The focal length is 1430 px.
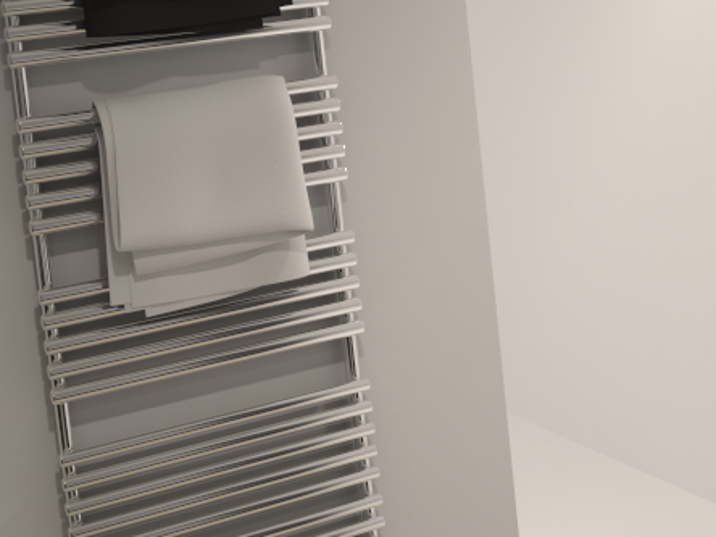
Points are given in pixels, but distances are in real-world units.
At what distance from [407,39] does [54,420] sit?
77 centimetres

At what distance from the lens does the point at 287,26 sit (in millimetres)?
2066

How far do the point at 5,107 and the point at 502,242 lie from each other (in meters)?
3.10

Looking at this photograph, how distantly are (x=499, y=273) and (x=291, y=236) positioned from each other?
9.70ft

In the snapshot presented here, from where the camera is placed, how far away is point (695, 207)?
3.90 metres

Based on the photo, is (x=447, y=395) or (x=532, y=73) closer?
(x=447, y=395)

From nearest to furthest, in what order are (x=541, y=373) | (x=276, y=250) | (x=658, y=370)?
1. (x=276, y=250)
2. (x=658, y=370)
3. (x=541, y=373)

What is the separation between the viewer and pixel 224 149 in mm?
2004

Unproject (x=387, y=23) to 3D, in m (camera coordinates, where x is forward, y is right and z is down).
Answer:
(2.18, 0.05, -0.38)

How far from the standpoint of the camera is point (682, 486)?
423cm

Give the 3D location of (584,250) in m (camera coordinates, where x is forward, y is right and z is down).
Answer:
(4.44, 0.70, -0.06)

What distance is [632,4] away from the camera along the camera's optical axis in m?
3.97

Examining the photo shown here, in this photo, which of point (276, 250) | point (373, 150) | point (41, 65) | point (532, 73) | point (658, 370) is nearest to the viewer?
point (41, 65)

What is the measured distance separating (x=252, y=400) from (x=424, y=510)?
359 millimetres

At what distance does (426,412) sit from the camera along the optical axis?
2.31 metres

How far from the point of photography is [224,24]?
1.99 m

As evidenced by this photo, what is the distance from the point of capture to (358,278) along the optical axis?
2.22 meters

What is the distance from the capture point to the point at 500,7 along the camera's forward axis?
4610 mm

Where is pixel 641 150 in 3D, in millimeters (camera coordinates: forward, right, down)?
(4074, 814, -336)

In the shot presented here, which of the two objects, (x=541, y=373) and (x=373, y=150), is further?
(x=541, y=373)

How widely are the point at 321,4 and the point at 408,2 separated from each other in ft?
0.57

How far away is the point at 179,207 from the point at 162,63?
0.72 feet

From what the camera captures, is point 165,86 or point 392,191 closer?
point 165,86
